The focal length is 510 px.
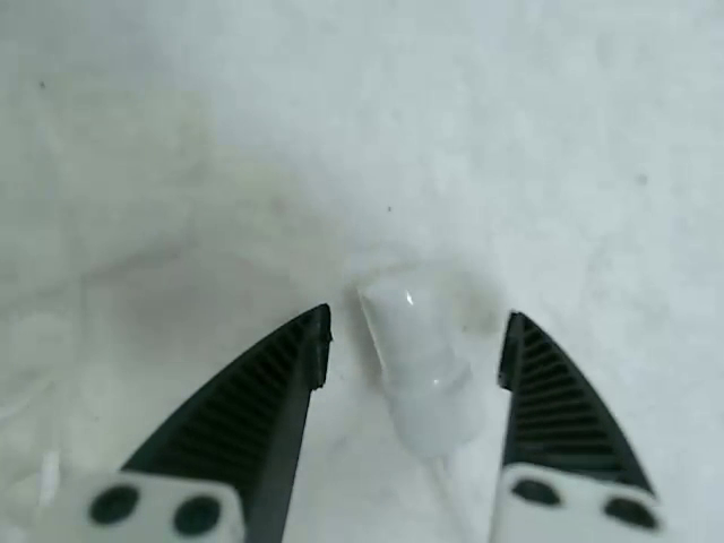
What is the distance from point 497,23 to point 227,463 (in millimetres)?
103

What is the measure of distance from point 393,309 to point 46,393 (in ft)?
0.328

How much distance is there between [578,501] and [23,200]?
0.443ft

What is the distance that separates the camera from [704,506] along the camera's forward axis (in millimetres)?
155

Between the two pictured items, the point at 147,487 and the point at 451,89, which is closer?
the point at 147,487

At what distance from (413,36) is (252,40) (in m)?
0.035

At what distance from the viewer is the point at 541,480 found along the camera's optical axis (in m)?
0.079

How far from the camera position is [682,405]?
0.144 meters

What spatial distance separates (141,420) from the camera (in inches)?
5.77

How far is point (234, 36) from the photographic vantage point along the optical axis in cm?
11.1

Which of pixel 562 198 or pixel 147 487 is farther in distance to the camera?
pixel 562 198

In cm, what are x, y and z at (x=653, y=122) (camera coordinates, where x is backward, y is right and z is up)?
(-11.9, 6.5, 3.5)

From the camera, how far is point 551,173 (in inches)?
4.85

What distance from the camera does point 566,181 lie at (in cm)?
12.4

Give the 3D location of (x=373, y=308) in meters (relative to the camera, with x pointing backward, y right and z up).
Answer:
(-0.132, 0.001, -0.009)

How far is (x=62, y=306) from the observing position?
0.441 feet

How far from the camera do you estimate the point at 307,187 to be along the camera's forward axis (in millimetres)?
124

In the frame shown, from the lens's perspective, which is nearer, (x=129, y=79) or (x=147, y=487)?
(x=147, y=487)

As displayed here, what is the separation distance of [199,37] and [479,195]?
0.073m

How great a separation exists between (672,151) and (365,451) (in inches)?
4.50

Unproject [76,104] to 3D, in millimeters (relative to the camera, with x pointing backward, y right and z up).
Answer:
(-118, -68, 39)
